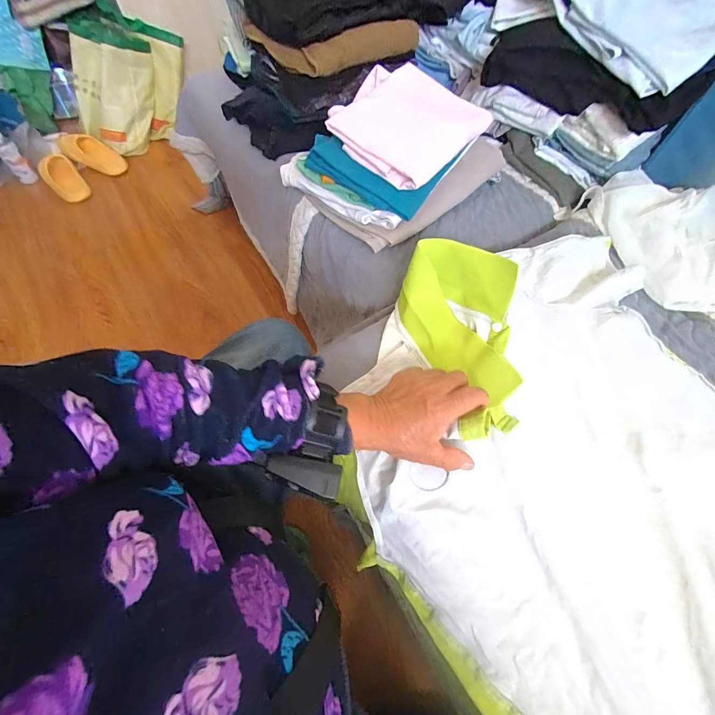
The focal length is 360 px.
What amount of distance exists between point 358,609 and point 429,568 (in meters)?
0.400

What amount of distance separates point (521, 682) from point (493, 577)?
0.080m

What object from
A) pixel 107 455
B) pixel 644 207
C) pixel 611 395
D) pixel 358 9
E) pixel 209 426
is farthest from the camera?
pixel 358 9

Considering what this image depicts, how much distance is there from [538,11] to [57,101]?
1881mm

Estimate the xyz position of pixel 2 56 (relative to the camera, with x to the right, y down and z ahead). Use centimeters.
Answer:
(-139.3, -118.2, 140.3)

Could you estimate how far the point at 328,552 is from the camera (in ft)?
2.258

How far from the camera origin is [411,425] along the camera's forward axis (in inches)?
13.84

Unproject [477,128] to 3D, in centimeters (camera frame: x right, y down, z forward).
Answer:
(18.5, -35.5, 55.2)

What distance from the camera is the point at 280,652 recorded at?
241mm

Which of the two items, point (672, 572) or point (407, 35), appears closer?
point (672, 572)

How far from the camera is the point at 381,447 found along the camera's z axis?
0.352 m

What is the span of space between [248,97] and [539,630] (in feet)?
3.165

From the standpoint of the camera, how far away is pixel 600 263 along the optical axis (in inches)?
20.36

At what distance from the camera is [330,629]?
1.007 ft

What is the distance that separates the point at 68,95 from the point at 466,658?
2.215 metres

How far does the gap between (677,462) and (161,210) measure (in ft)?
4.981

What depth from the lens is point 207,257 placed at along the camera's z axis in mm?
1170

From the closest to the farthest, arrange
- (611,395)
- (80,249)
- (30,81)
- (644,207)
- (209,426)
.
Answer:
(209,426) → (611,395) → (644,207) → (80,249) → (30,81)

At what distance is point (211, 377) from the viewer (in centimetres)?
29.0

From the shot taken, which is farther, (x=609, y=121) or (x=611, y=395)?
(x=609, y=121)

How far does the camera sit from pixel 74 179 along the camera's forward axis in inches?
52.00

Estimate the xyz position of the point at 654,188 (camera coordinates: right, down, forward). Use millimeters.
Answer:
(457, -259, 548)

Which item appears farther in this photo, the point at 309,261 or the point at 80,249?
the point at 80,249
